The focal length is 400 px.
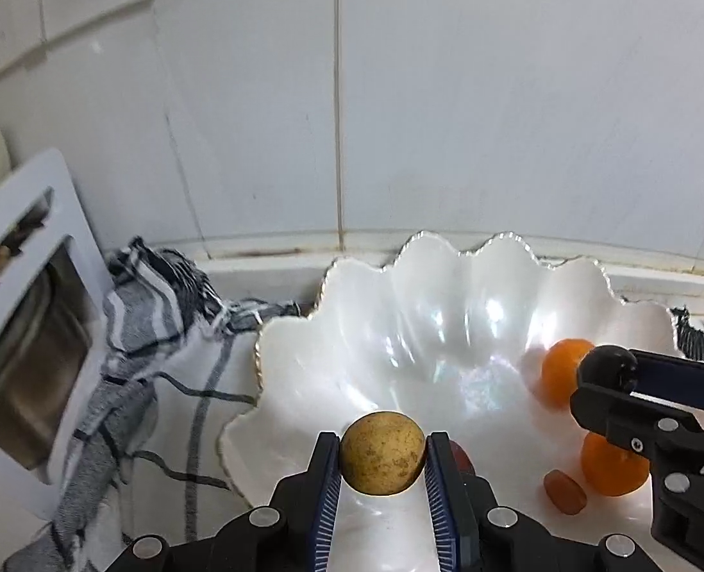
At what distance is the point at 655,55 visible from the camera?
17.1cm

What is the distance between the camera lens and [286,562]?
64mm

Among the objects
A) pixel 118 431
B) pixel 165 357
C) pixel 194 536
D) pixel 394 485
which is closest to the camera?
pixel 394 485

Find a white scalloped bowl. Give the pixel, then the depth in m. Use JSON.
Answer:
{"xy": [387, 305], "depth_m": 0.238}

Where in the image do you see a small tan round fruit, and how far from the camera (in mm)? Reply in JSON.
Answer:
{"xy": [382, 460], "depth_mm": 99}

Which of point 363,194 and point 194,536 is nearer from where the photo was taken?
point 194,536

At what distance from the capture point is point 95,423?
0.197 meters

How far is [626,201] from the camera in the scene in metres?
0.249

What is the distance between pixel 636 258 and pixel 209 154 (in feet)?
1.143

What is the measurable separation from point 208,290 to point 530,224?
241 millimetres

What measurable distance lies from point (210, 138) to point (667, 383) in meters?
0.279

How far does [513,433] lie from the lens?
0.211 metres

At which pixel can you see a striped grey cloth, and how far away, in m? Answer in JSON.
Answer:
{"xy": [150, 356], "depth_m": 0.240}

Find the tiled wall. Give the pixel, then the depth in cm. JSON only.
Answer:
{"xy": [515, 100], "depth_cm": 21.2}

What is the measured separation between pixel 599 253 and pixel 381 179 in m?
0.192

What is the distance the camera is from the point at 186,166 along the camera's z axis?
0.800 feet

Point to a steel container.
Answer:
[9, 344]

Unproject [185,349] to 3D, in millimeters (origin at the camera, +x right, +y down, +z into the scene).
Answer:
(-118, 42, 258)

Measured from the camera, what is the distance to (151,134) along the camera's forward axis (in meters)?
0.225

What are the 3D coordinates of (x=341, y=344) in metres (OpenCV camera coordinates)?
(-0.006, 0.033, 0.218)

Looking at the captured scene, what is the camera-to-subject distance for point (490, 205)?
0.864 feet

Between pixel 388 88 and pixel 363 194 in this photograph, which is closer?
pixel 388 88
